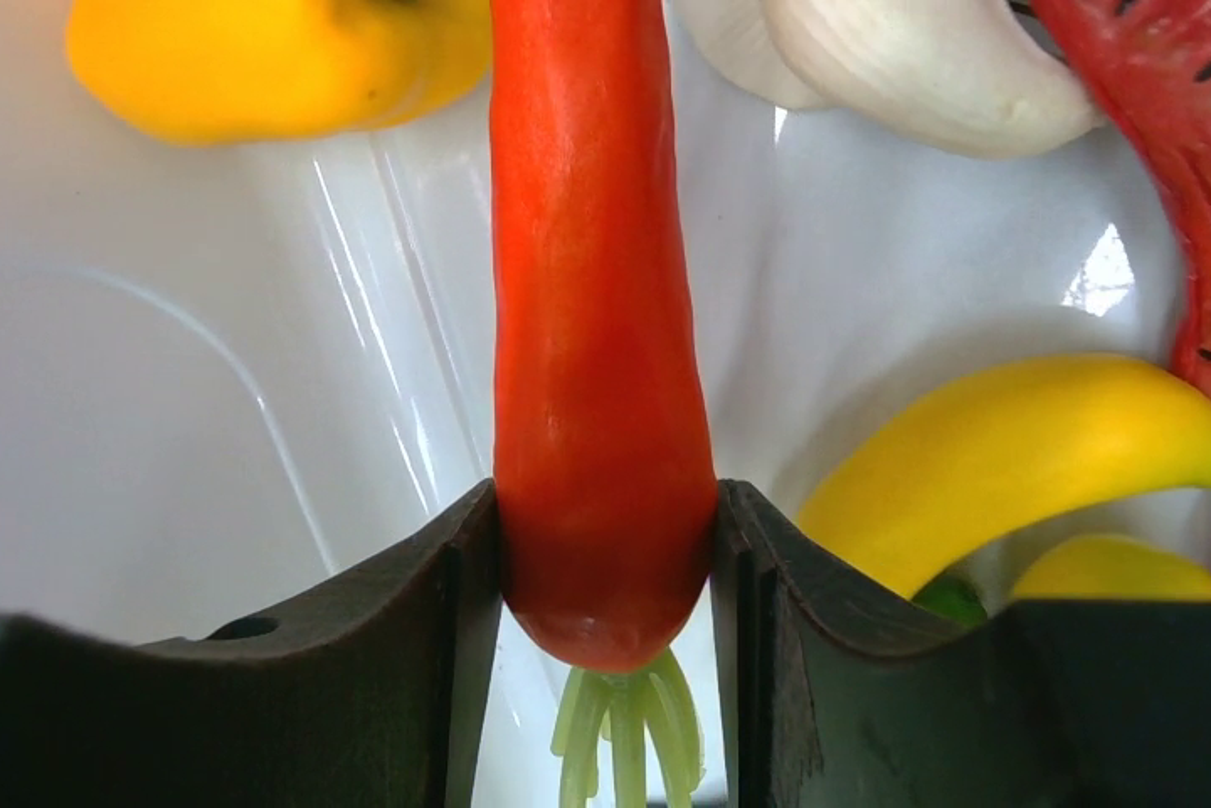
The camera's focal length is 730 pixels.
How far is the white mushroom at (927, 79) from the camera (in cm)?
11.8
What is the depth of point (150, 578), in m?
0.169
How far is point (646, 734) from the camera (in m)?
0.149
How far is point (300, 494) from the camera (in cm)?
20.9
